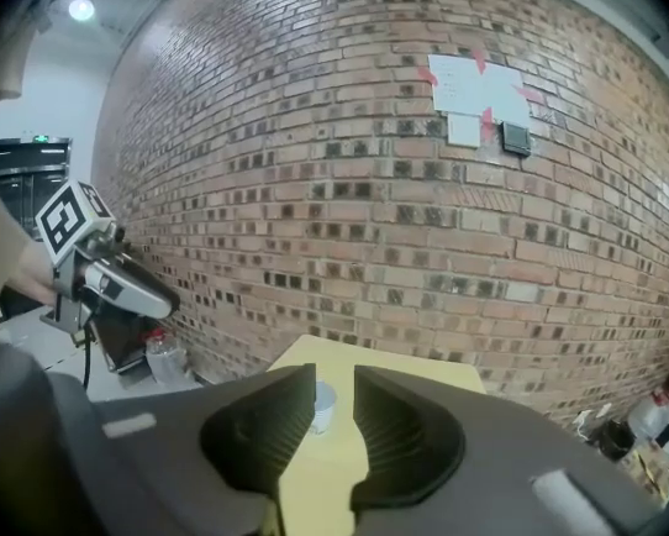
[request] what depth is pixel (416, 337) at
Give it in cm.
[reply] around 54.0 centimeters
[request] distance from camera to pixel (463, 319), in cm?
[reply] around 48.2 centimeters
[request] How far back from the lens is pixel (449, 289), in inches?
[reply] around 18.9 inches
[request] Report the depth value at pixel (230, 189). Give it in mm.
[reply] around 649 millimeters
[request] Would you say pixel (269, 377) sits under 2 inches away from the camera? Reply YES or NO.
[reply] NO
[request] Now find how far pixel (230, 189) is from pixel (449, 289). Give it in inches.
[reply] around 33.1 inches
